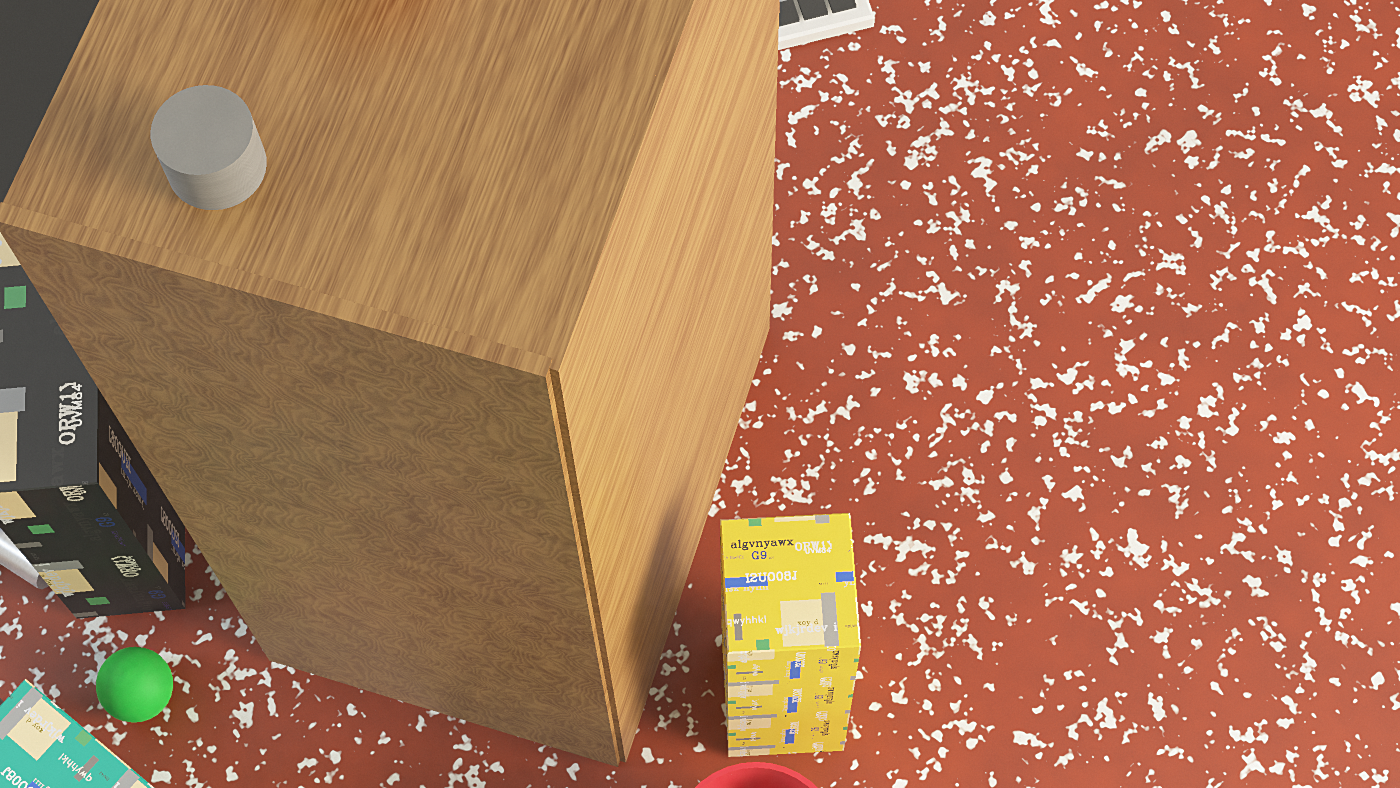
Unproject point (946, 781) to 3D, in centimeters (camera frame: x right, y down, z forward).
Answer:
(13.9, 21.9, 134.8)

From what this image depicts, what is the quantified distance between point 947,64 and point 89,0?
1.17m

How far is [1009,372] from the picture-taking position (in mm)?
1445

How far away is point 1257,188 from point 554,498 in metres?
0.69

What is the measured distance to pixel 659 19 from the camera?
89.6cm

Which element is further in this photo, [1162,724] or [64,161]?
[1162,724]

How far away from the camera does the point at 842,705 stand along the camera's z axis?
126.6 centimetres

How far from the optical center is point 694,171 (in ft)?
3.32

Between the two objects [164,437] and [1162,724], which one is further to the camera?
[1162,724]

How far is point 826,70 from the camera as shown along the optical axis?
5.018 ft

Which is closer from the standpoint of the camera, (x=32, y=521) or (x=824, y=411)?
(x=32, y=521)

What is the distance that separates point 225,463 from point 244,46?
0.752 feet

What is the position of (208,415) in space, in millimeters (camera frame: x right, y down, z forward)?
(-206, 9, 997)

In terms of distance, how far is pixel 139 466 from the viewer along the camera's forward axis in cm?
130.3

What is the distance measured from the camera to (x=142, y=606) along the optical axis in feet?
4.54

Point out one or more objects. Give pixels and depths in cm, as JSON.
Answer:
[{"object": "box", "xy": [788, 632], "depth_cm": 117.1}, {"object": "ball", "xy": [134, 684], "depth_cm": 133.3}]

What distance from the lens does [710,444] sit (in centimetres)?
133.0

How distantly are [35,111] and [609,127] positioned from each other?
1.59 m
